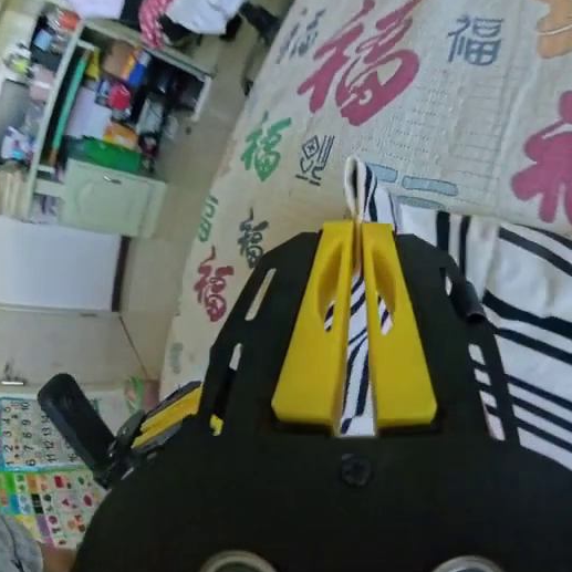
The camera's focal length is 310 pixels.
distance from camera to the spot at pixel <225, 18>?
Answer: 607mm
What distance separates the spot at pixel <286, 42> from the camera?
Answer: 419mm
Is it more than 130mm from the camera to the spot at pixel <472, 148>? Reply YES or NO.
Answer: YES
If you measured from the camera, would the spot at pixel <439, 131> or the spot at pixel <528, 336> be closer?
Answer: the spot at pixel <528, 336>
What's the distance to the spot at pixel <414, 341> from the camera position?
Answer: 71mm
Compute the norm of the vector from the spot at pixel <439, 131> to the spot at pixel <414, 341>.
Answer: 242mm
